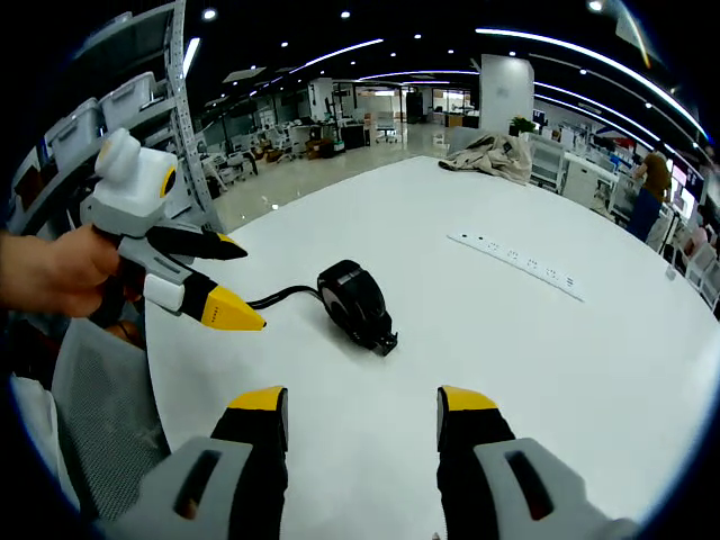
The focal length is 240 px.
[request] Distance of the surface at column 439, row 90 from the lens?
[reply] 182.7 in
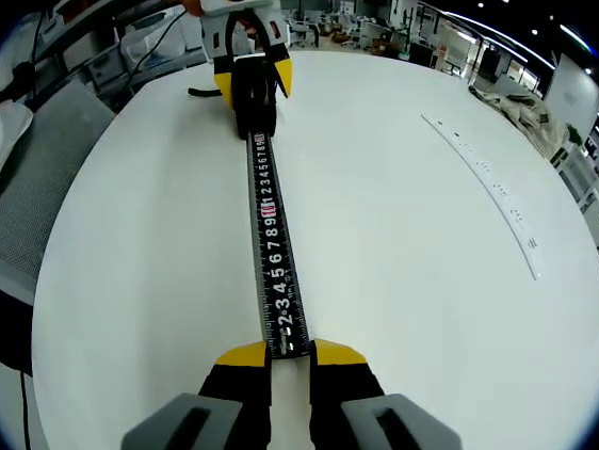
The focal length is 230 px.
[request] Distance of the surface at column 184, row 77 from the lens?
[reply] 16.7 in
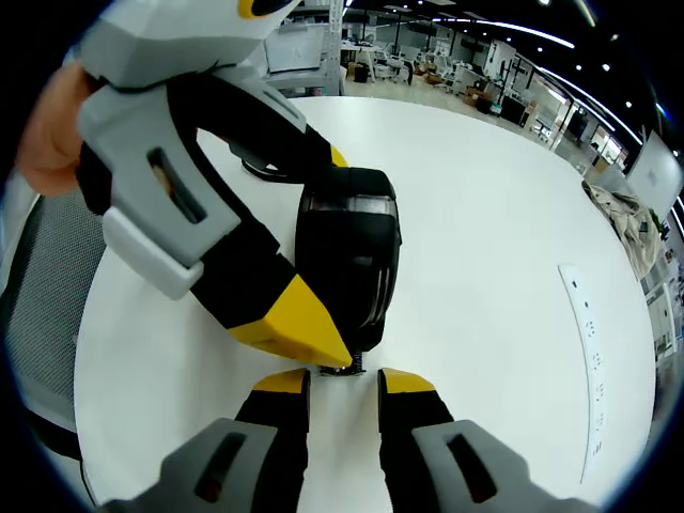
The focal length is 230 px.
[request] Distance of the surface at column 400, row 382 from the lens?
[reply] 3.4 in
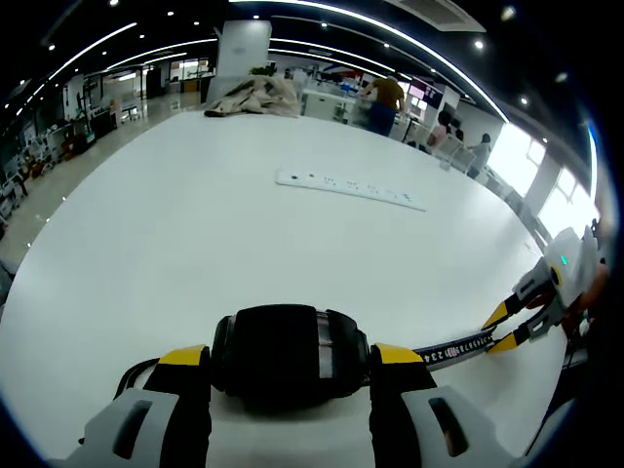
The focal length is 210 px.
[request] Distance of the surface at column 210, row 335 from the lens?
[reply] 5.7 in
